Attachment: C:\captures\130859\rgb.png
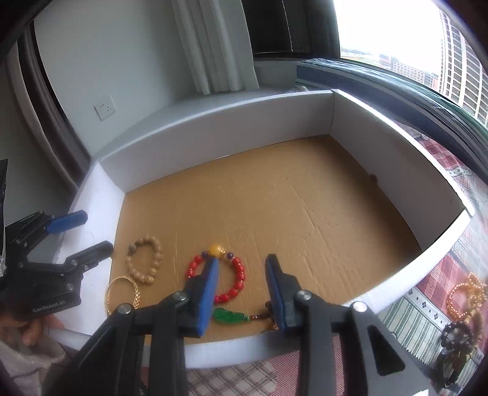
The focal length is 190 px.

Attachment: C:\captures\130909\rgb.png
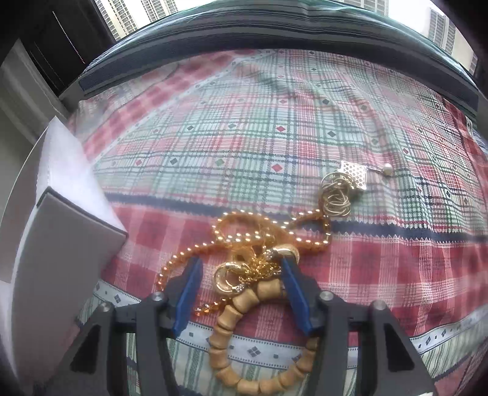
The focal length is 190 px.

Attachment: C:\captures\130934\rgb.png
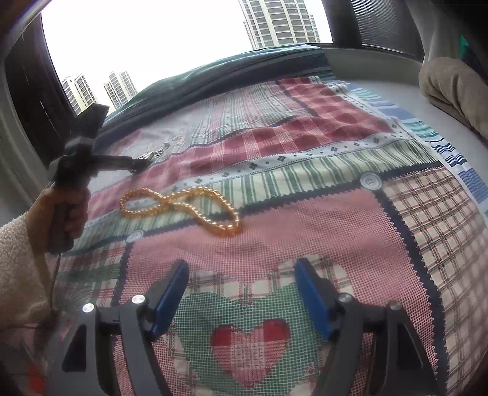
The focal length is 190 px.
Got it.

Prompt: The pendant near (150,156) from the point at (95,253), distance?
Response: 20.8 cm

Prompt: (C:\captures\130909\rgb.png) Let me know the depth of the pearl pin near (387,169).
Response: 13.5 cm

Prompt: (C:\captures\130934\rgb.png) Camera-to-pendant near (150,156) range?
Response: 32.0 cm

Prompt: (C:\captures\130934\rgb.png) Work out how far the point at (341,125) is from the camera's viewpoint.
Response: 21.8 cm

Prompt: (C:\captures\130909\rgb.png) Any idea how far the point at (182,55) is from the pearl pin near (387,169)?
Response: 42.6 cm

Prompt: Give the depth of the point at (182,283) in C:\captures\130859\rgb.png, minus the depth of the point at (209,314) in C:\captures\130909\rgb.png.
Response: 8.0 cm

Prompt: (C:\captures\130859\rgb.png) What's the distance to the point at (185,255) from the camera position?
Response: 22.7 cm

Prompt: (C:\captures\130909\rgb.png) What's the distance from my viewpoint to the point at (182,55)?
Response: 28.8 cm

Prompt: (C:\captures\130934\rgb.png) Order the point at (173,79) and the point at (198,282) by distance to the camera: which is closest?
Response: the point at (198,282)

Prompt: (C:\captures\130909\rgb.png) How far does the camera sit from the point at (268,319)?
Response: 11.5 cm

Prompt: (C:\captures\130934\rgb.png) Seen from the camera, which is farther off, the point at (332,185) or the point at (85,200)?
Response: the point at (85,200)

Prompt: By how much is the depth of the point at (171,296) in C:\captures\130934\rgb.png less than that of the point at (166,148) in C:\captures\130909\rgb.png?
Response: 11.7 cm

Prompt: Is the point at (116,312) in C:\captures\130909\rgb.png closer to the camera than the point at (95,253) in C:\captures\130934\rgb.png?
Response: yes

